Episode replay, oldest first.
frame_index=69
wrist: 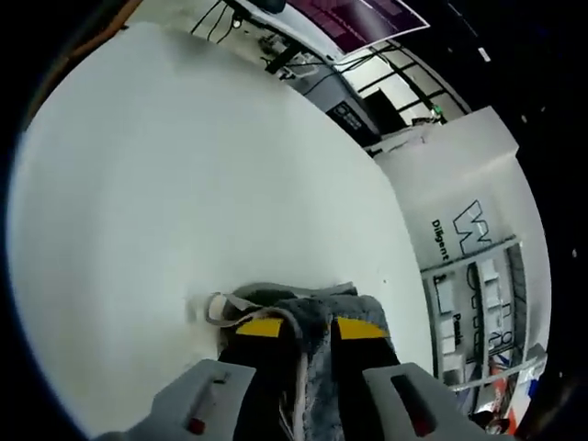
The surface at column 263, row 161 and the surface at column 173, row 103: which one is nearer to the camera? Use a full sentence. From the camera's viewpoint, the closer of the surface at column 263, row 161 and the surface at column 173, row 103 is the surface at column 173, row 103.
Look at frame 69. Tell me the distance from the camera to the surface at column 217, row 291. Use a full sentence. In camera coordinates, the surface at column 217, row 291 has a depth of 5.1 inches.
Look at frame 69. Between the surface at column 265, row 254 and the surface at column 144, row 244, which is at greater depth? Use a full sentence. Between the surface at column 265, row 254 and the surface at column 144, row 244, the one lying at greater depth is the surface at column 265, row 254.
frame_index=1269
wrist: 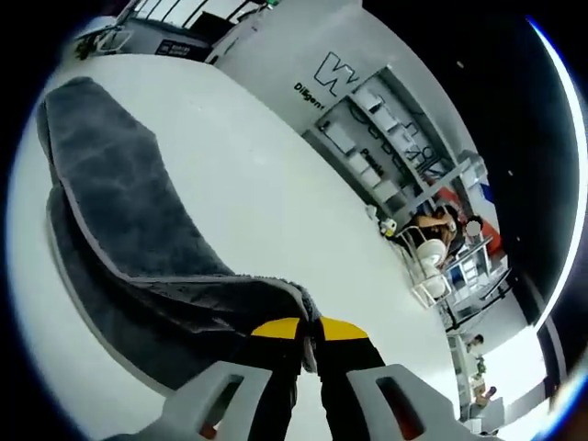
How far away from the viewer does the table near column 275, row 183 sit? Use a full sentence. The range from the camera to the table near column 275, row 183 is 17.5 inches.
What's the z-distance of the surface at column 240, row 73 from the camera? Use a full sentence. The surface at column 240, row 73 lies at roughly 76.3 inches from the camera.
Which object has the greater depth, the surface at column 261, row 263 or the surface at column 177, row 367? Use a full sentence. Measured from the camera, the farther of the surface at column 261, row 263 and the surface at column 177, row 367 is the surface at column 261, row 263.
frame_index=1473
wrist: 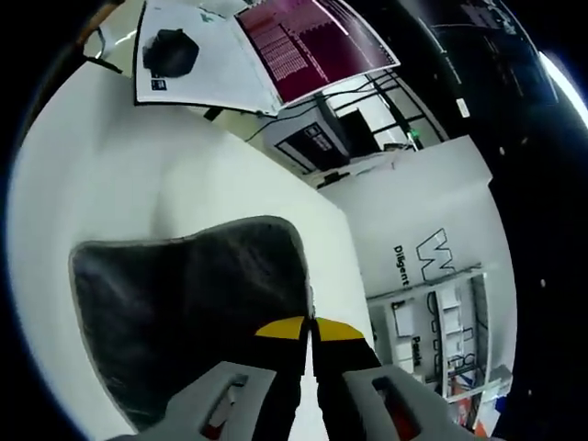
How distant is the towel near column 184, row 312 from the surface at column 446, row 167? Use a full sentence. Measured point to point, the surface at column 446, row 167 and the towel near column 184, row 312 are 113.4 inches apart.
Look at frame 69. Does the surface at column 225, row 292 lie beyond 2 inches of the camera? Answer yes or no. Yes.
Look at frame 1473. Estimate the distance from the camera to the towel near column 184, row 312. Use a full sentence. Measured from the camera, the towel near column 184, row 312 is 6.8 inches away.
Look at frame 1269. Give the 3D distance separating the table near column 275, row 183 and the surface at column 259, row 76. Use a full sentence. The surface at column 259, row 76 lies at a distance from the table near column 275, row 183 of about 101.0 inches.
